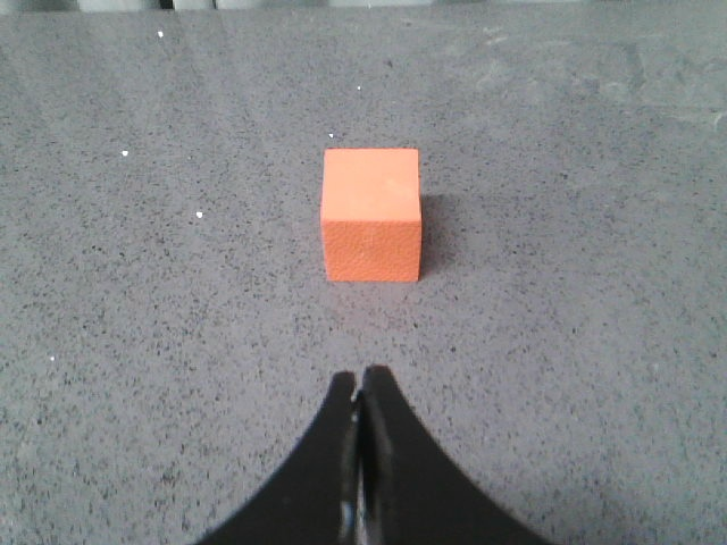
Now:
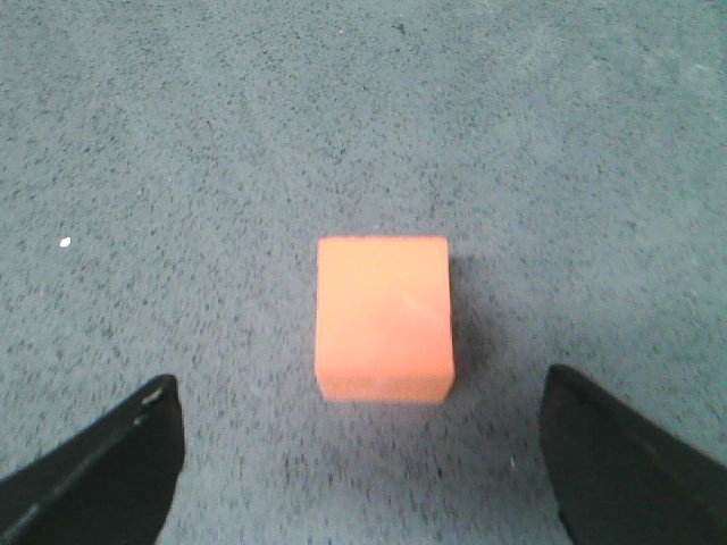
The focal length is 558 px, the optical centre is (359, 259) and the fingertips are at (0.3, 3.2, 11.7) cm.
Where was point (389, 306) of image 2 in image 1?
[374, 183]
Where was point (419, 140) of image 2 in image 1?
[403, 127]
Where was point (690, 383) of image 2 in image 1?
[610, 270]
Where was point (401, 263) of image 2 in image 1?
[384, 162]
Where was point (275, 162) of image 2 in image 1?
[293, 140]
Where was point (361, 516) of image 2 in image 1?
[354, 352]
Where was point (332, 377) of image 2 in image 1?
[331, 222]
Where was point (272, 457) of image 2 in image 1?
[285, 315]
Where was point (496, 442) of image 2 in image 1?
[460, 306]
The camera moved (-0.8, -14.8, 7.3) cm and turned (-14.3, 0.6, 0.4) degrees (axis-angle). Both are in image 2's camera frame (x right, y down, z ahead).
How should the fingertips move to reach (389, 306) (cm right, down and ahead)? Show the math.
Match in image 1: (374, 183)
Lens distortion: small
Without the rotation = (374, 183) rotated by (14.3, -0.6, -0.4) degrees = (368, 33)
Shift in y = 33 - 306 = -273 px
Pixels from centre = 33 - 259 = -226 px
Depth = (focal length × move down - pixels from centre × move ahead) / shift = (558 × (-14.8) - (-226) × 7.3) / (-273) = (-8258.4 - (-1649.8)) / (-273) = -6608.6 / (-273) = 24.2 cm
Right of the camera = (x - centre x) × depth / focal length = (389 - 359) × 24.2 / 558 = 1.3 cm
Down from the camera = (y - centre y) × depth / focal length = (306 - 259) × 24.2 / 558 = 2.0 cm
From the fingertips = (right, down, depth) - fingertips = (1.3, 2.0, 24.2) - (0.3, 3.2, 11.7) = (1.0, -1.2, 12.5) cm
Between the fingers? no
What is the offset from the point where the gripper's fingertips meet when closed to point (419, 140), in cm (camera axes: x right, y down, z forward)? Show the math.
Match in image 1: (403, 127)
Lens distortion: small
Without the rotation = (403, 127) rotated by (14.3, -0.6, -0.4) degrees = (400, -33)
Shift in y = -33 - 140 = -173 px
Pixels from centre = -33 - 259 = -292 px
Depth = (focal length × move down - pixels from centre × move ahead) / shift = (558 × (-14.8) - (-292) × 7.3) / (-173) = (-8258.4 - (-2131.6)) / (-173) = -6126.8 / (-173) = 35.4 cm
Right of the camera = (x - centre x) × depth / focal length = (419 - 359) × 35.4 / 558 = 3.8 cm
Down from the camera = (y - centre y) × depth / focal length = (140 - 259) × 35.4 / 558 = -7.5 cm
From the fingertips = (right, down, depth) - fingertips = (3.8, -7.5, 35.4) - (0.3, 3.2, 11.7) = (3.5, -10.7, 23.7) cm
Between the fingers? no
